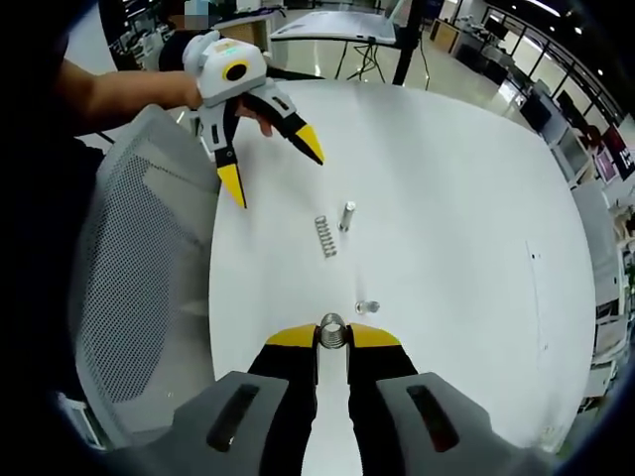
Is it the case that the spot at pixel (449, 318) is closer to the camera than the spot at pixel (430, 213)? Yes or no?
Answer: Yes.
Find the distance between the spot at pixel (264, 199) and the spot at pixel (430, 213). Use a full sentence.
Answer: The actual distance between the spot at pixel (264, 199) and the spot at pixel (430, 213) is close to 249 mm.
What's the z-distance of the spot at pixel (442, 84) from the camera? Use a full sentence.
Answer: The spot at pixel (442, 84) has a depth from the camera of 2026 mm.
From where this photo was taken, how far away is the spot at pixel (160, 291)? Use a full sentence.
Answer: Seen from the camera, the spot at pixel (160, 291) lies at a depth of 210 mm.
From where this photo was taken, how far away is the spot at pixel (305, 80)? Use a full sentence.
Answer: In camera coordinates, the spot at pixel (305, 80) has a depth of 422 mm.
Could you estimate how far the spot at pixel (220, 340) is from the camera? Use a full sentence.
Answer: The estimated depth of the spot at pixel (220, 340) from the camera is 217 mm.
